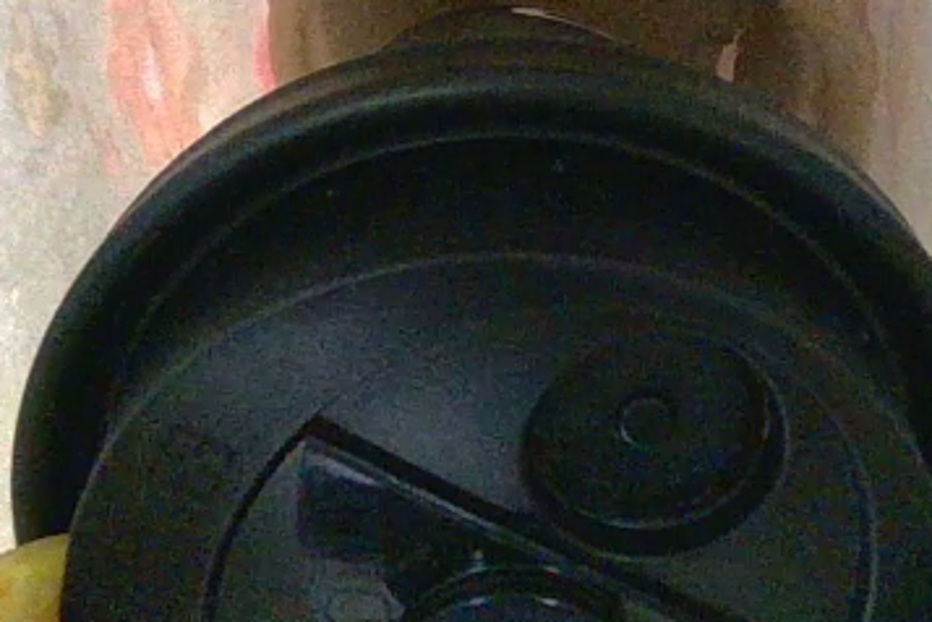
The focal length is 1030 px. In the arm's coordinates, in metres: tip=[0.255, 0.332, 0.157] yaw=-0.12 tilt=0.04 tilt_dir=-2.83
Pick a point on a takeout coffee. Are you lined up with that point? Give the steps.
Takeout coffee: at (505, 476)
Spot straight below the gripper: (508, 591)
Error right in the image ~ 0.000 m
Error up in the image ~ 0.017 m
Image right, in the arm's axes = (cos(yaw), sin(yaw)) = (cos(-0.12), sin(-0.12)) = (0.993, -0.120)
Image up, in the arm's axes = (-sin(yaw), cos(yaw)) = (0.120, 0.993)
Move = error right * image right + error up * image up = 0.000 * (0.993, -0.120) + 0.017 * (0.120, 0.993) = (0.002, 0.017) m
New position = tip + move = (0.255, 0.332) + (0.002, 0.017) = (0.257, 0.349) m
Distance to move = sqrt(0.002**2 + 0.017**2) = 0.017 m
Lined up (within 0.02 m)? 0.017 < 0.02, so yes
